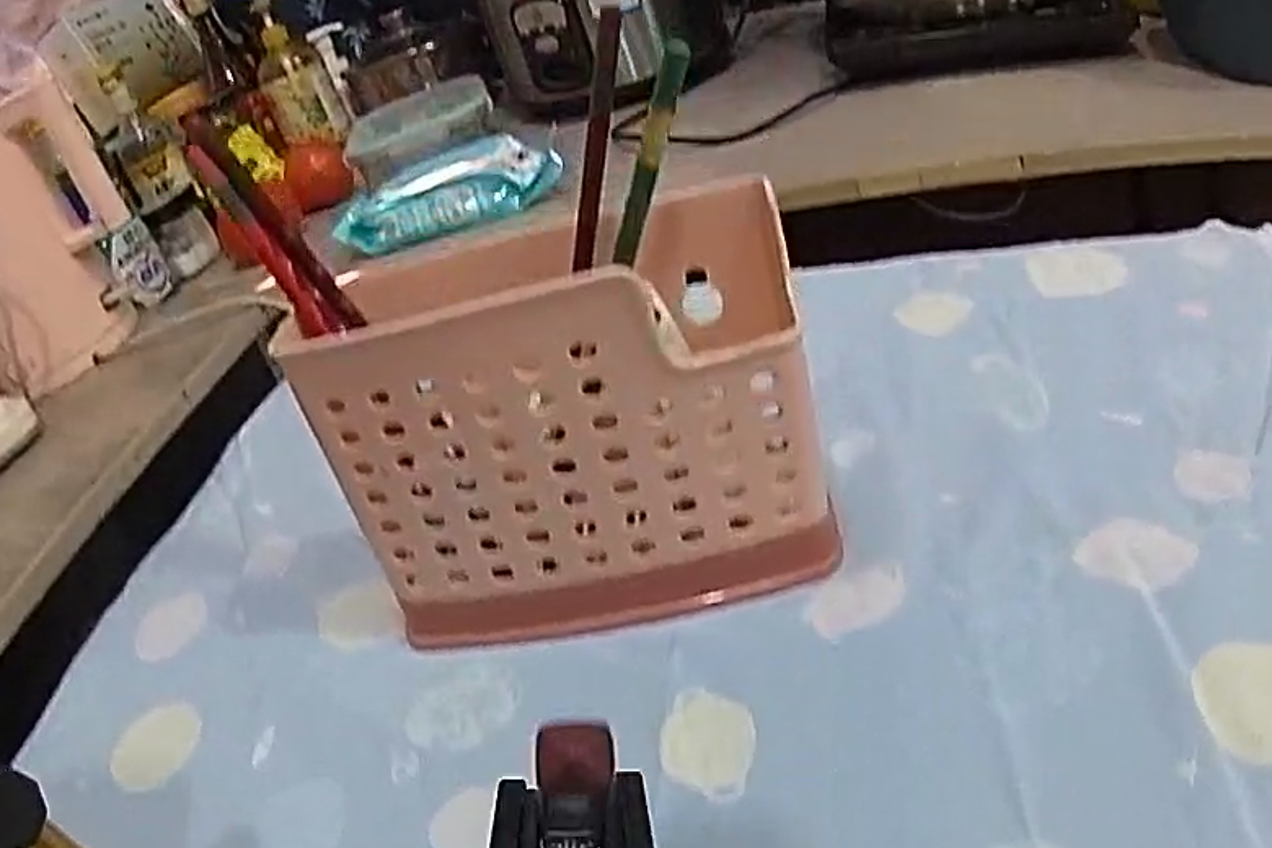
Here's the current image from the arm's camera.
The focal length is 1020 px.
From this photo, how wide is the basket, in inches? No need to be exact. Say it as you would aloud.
Seven inches.
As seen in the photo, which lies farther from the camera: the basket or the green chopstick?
The basket.
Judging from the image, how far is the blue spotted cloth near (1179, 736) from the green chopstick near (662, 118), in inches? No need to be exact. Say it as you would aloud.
Ten inches.
